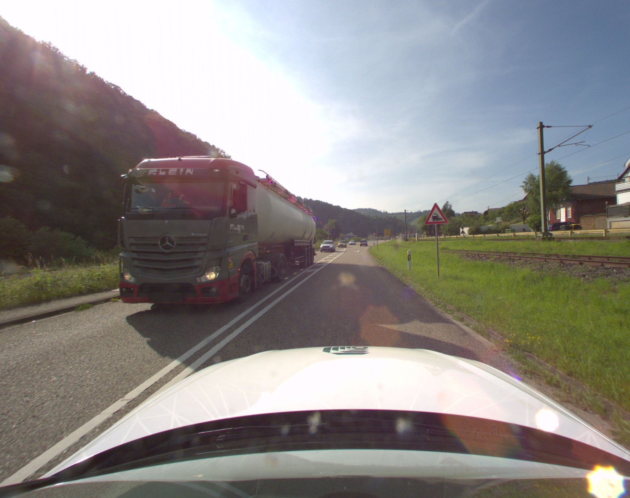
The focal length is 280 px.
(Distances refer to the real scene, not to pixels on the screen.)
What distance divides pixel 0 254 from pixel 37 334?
3830 cm

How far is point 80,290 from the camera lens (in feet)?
28.8

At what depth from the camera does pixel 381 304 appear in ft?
21.2

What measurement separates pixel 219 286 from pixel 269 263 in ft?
9.61

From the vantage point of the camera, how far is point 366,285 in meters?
9.43

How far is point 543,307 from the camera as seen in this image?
4.99 m

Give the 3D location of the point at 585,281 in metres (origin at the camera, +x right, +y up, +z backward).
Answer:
(6.24, -0.74, -5.83)

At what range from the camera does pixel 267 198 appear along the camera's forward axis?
10207 millimetres

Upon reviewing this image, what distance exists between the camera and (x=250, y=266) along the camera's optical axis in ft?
25.1

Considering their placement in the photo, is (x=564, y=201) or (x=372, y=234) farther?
(x=372, y=234)

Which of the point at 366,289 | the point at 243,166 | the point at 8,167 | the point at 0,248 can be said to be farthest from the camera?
the point at 8,167

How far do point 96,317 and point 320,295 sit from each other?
4.87m

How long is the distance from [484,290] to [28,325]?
31.1 ft

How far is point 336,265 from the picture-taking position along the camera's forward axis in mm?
17803

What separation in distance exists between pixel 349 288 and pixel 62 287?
8.04 metres

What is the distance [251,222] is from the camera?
25.7 ft

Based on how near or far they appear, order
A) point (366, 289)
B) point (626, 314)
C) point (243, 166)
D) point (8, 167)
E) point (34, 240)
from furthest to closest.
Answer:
point (8, 167), point (34, 240), point (366, 289), point (243, 166), point (626, 314)

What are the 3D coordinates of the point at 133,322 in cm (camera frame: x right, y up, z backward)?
(-336, -136, -559)

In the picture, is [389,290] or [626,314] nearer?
[626,314]

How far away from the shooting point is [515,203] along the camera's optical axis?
2741 inches

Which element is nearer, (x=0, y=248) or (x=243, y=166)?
(x=243, y=166)

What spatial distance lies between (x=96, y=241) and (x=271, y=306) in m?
97.6

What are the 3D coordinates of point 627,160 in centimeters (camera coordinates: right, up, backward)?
(3211, 896, -2518)
